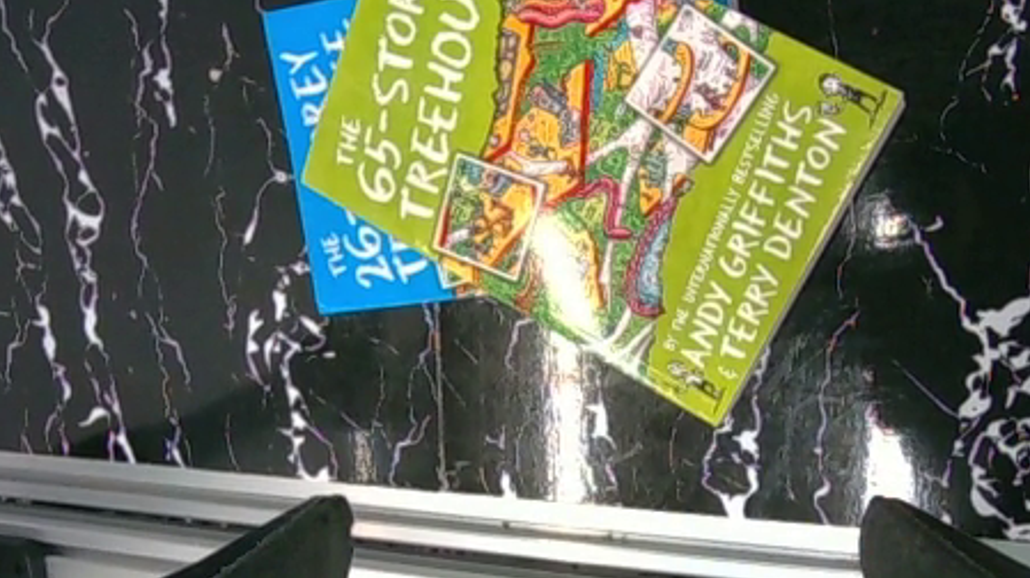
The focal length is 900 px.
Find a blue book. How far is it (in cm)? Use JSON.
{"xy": [365, 269], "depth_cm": 38.9}
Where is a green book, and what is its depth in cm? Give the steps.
Position in the image: (615, 154)
Edge pixels: (349, 29), (811, 260)
Span in pixels = √((811 - 349)² + (260 - 29)²) = 517 px
Real span ≈ 19.6 cm
Depth = focal length · real span / span in pixels = 900 · 19.6 / 517 = 34.1 cm
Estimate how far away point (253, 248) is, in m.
0.43
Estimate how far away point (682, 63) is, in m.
0.31
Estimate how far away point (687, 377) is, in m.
0.33
